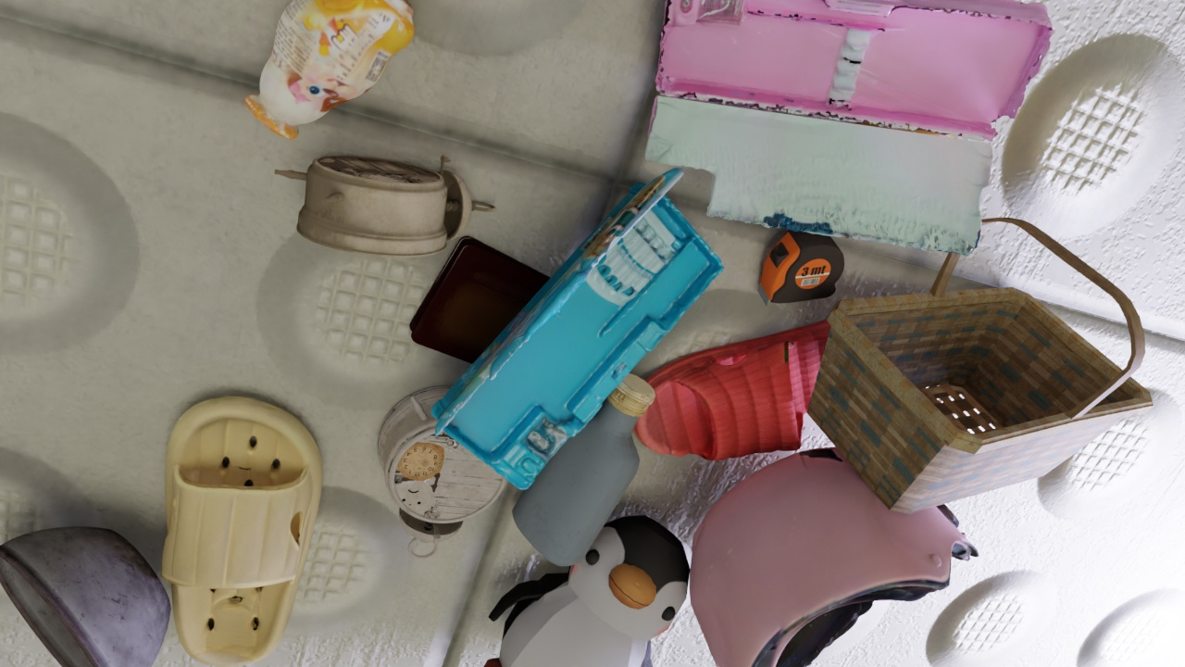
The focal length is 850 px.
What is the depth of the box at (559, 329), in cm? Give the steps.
Endpoints: (682, 173), (446, 436)
Real span ~ 24.4 cm
Apparent span = sqrt((682 - 446)**2 + (436 - 173)**2) = 353 px
Depth = focal length * real span / apparent span = 850 * 24.4 / 353 = 58.8 cm
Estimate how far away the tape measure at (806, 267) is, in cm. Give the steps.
Endpoints: (760, 267), (844, 267)
Real span ~ 6.5 cm
Apparent span = 844 - 760 = 84 px
Depth = focal length * real span / apparent span = 850 * 6.5 / 84 = 65.8 cm
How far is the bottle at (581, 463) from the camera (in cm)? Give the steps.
Endpoints: (645, 381), (536, 551)
Real span ~ 16.2 cm
Apparent span = sqrt((645 - 536)**2 + (551 - 381)**2) = 202 px
Depth = focal length * real span / apparent span = 850 * 16.2 / 202 = 68.2 cm
